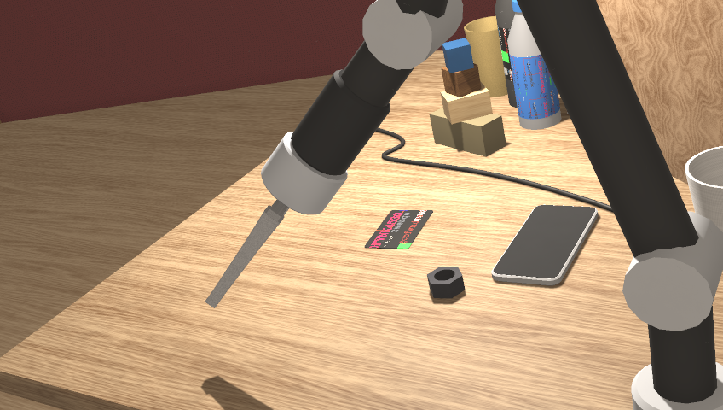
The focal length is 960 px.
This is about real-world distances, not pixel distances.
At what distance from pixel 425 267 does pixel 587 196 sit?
207 millimetres

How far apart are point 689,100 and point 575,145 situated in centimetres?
21.6

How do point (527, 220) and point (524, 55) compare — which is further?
point (524, 55)

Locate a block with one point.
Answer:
[466,105]

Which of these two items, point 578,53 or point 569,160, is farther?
point 569,160

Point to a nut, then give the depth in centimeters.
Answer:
(446,282), 93.3 centimeters

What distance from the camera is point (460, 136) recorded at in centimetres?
123.5

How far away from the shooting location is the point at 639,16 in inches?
40.23

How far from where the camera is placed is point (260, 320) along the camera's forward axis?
975 millimetres

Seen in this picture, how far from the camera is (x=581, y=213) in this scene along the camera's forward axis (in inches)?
39.95

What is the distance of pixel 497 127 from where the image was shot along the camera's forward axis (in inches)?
47.74

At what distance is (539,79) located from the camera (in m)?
1.224

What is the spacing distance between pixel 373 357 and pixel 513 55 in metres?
0.512

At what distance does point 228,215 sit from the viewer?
1218 mm

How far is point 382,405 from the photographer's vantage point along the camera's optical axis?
0.812m

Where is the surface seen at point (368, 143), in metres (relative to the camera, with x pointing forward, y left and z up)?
(1.332, -0.010, 0.085)

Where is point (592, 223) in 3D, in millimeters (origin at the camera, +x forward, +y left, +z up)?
(1000, -240, -19)

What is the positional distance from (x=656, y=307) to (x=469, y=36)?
0.776 metres

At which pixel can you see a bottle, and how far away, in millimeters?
(531, 78), 1224 millimeters

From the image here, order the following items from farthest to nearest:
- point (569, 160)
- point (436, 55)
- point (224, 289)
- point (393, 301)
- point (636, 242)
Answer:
point (436, 55) > point (569, 160) > point (393, 301) > point (224, 289) > point (636, 242)
